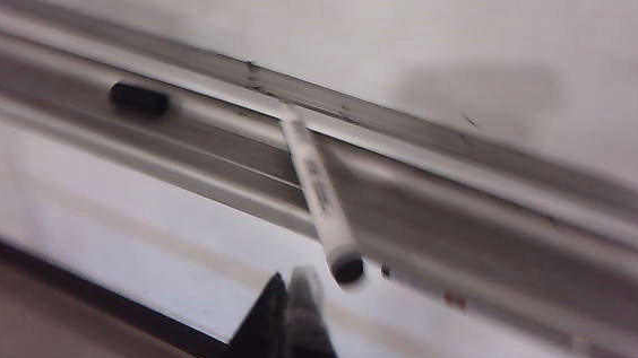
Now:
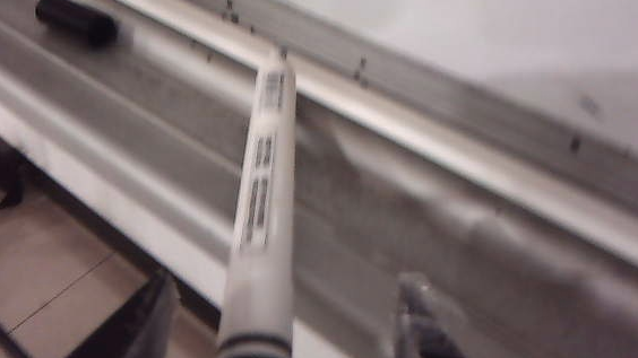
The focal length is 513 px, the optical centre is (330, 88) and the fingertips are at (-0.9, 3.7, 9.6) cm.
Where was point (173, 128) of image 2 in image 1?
[234, 161]
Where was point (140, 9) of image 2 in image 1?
[184, 86]
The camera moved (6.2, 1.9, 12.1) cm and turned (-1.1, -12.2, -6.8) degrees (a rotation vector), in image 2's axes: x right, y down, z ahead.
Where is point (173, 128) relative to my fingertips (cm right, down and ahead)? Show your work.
Same point in image 1: (234, 161)
Lens distortion: small
With the camera's turn undone = (234, 161) rotated by (1.1, 12.2, 6.8) degrees = (337, 145)
Parallax in x = 337 - 173 = 164 px
Pixels from centre = 337 - 330 = 7 px
Depth = (focal length * move right - pixels from centre * move ahead) / parallax = (513 * 6.2 - 7 * 12.1) / 164 = (3180.6 - 84.7) / 164 = 3095.9 / 164 = 18.9 cm
Right of the camera = (x - centre x) * depth / focal length = (173 - 330) * 18.9 / 513 = -5.8 cm
Down from the camera = (y - centre y) * depth / focal length = (128 - 88) * 18.9 / 513 = 1.5 cm
From the fingertips = (right, down, depth) - fingertips = (-5.8, 1.5, 18.9) - (-0.9, 3.7, 9.6) = (-4.9, -2.2, 9.3) cm
Between the fingers? no
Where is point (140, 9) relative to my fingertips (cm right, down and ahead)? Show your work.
Same point in image 1: (184, 86)
Lens distortion: small
With the camera's turn undone = (184, 86) rotated by (1.1, 12.2, 6.8) degrees = (298, 66)
Parallax in x = 298 - 140 = 158 px
Pixels from centre = 298 - 330 = -32 px
Depth = (focal length * move right - pixels from centre * move ahead) / parallax = (513 * 6.2 - (-32) * 12.1) / 158 = (3180.6 - (-387.2)) / 158 = 3567.8 / 158 = 22.6 cm
Right of the camera = (x - centre x) * depth / focal length = (140 - 330) * 22.6 / 513 = -8.4 cm
Down from the camera = (y - centre y) * depth / focal length = (9 - 88) * 22.6 / 513 = -3.5 cm
From the fingertips = (right, down, depth) - fingertips = (-8.4, -3.5, 22.6) - (-0.9, 3.7, 9.6) = (-7.5, -7.2, 13.0) cm
Between the fingers? no
